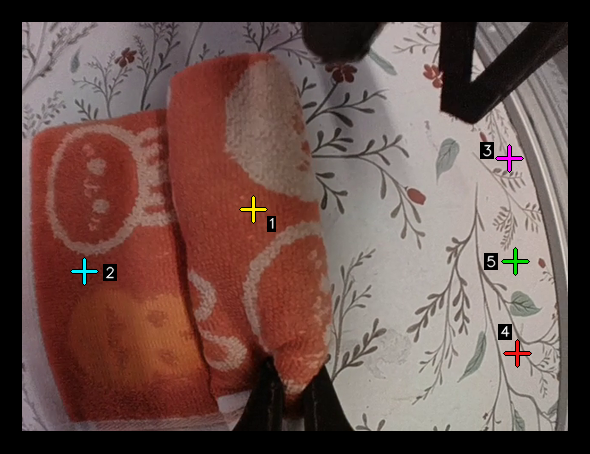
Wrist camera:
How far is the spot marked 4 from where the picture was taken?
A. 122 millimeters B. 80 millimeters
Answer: A.
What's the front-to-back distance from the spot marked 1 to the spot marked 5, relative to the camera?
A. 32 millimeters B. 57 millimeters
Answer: B.
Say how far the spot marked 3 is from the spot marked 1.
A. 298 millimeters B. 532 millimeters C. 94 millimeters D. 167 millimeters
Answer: D.
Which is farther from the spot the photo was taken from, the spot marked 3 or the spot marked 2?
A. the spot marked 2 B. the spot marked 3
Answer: B.
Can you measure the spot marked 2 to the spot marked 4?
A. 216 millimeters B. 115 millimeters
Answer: A.
